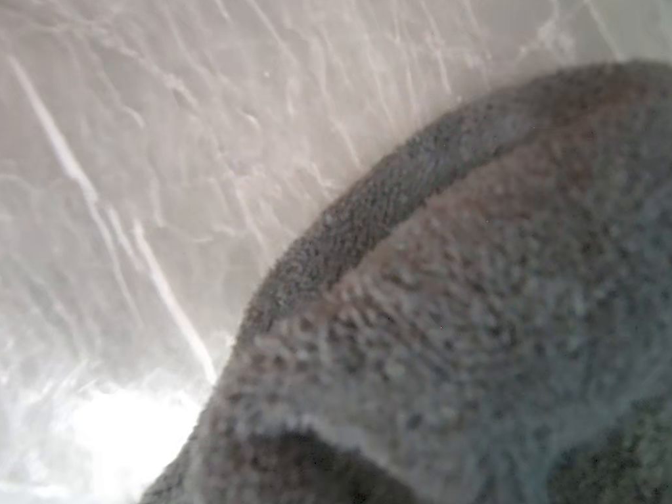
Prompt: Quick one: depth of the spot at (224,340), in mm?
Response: 110 mm from the camera.

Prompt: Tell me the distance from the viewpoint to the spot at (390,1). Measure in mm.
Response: 106 mm.

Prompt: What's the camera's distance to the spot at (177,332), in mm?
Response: About 111 mm.

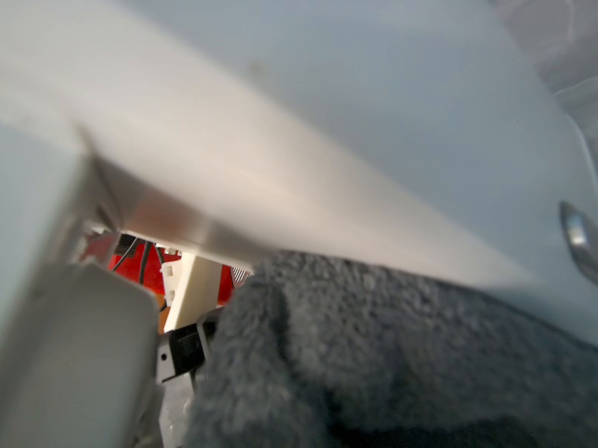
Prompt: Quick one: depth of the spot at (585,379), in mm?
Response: 64 mm from the camera.

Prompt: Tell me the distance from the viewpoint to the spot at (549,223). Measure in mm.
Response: 66 mm.

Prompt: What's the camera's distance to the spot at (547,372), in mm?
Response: About 64 mm.

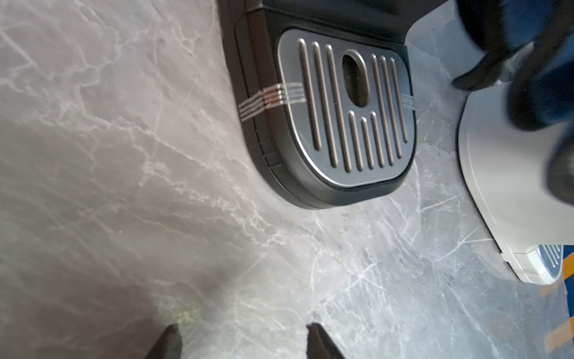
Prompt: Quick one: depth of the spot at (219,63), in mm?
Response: 126 mm from the camera.

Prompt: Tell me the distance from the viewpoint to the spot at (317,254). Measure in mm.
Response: 152 mm.

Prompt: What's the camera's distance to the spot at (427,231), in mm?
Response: About 227 mm.

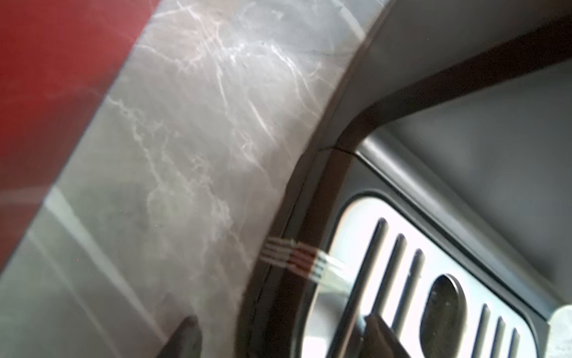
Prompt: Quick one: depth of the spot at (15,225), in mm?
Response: 86 mm from the camera.

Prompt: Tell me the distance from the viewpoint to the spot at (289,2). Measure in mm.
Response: 130 mm.

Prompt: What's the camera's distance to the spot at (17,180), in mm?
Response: About 86 mm.

